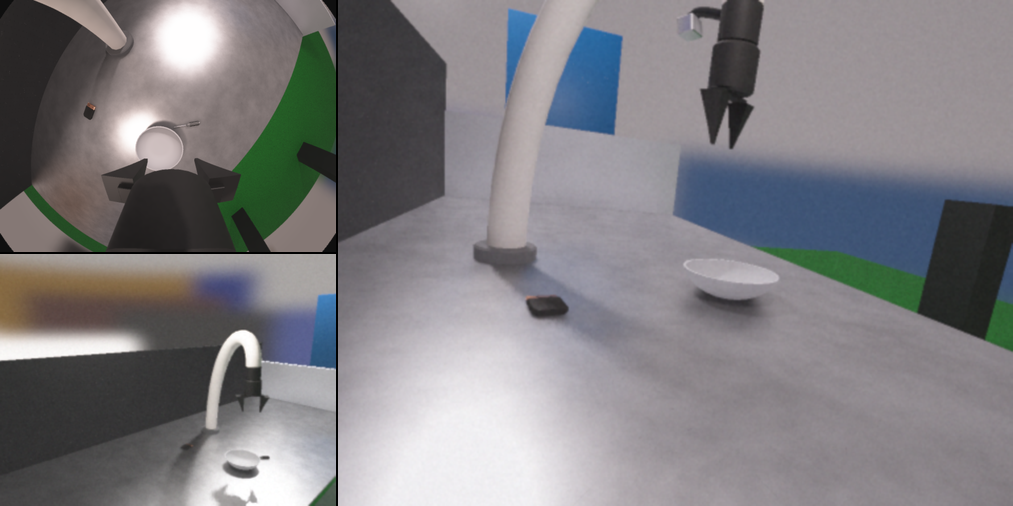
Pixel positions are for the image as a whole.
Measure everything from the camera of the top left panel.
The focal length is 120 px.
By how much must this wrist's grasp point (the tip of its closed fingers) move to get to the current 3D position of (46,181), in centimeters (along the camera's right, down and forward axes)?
(-69.4, 26.7, 25.0)

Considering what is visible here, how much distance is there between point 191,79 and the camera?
330mm

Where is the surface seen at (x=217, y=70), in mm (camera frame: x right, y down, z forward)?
(148, -165, 325)

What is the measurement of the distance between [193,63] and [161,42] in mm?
116

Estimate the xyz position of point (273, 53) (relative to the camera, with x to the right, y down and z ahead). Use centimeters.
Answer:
(41.7, -28.6, 30.3)

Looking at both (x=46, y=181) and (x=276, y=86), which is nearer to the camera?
(x=276, y=86)

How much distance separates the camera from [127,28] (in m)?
0.297

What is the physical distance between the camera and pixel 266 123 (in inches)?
13.89

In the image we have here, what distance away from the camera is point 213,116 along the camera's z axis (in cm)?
34.9

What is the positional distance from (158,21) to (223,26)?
219 mm

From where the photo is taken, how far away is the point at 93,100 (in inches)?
13.34

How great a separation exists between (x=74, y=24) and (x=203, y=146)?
0.635 m

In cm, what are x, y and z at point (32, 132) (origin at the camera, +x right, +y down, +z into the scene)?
(-67.6, 3.3, 34.7)

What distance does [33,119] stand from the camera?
1.084 feet

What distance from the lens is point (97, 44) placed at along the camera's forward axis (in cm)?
30.4

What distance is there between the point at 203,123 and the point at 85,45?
1.588ft

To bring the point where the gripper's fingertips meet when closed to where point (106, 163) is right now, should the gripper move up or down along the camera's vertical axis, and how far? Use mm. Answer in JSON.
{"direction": "down", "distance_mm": 84}

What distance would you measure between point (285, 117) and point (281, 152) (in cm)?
47.9

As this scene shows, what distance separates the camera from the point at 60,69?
0.314m

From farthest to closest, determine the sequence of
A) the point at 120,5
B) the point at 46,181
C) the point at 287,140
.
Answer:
the point at 287,140 → the point at 46,181 → the point at 120,5

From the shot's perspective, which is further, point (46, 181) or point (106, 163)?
point (46, 181)

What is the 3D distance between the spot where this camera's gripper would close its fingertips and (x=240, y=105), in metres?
0.312

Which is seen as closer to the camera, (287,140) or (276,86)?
(276,86)

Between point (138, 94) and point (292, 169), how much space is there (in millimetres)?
2548

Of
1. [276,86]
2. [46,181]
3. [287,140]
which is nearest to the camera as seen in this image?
[276,86]

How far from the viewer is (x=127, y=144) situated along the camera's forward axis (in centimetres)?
36.4

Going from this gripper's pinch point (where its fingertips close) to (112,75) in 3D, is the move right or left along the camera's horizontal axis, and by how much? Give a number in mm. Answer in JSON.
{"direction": "left", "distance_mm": 173}
